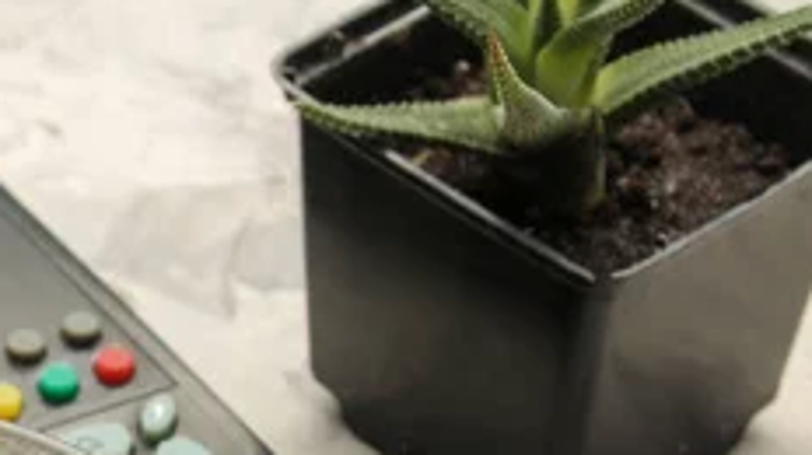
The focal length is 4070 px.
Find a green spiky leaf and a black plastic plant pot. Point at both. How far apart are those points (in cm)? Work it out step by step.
Green spiky leaf: at (418, 124), depth ≈ 58.7 cm
Black plastic plant pot: at (544, 323), depth ≈ 58.7 cm
Offset in the image plane ≈ 3.4 cm
Depth offset = 58.7 - 58.7 = 0.0 cm
Total distance = √(offset in the image plane² + depth offset²) = √(3.4² + 0.0²) = 3.4 cm
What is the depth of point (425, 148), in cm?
61.0
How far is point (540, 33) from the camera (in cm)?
58.7
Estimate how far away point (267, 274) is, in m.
0.670
